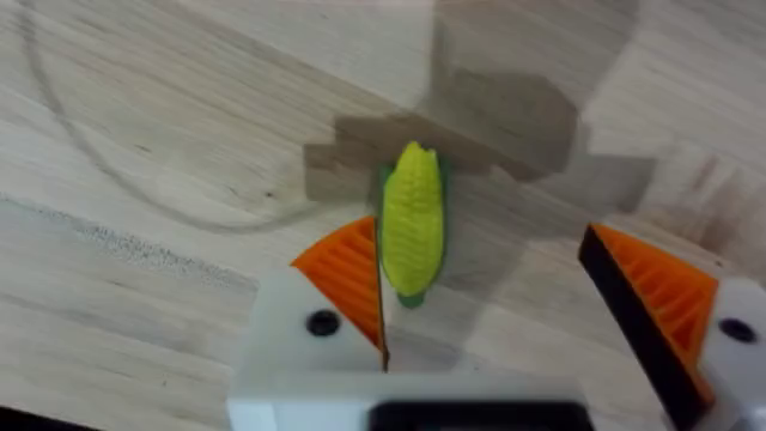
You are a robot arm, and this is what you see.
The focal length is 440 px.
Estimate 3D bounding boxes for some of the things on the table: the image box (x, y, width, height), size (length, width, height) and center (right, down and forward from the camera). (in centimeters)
yellow toy corn: [379, 141, 66, 165], [9.0, 3.1, 3.1], [1.5, 0.5, 23.3] cm

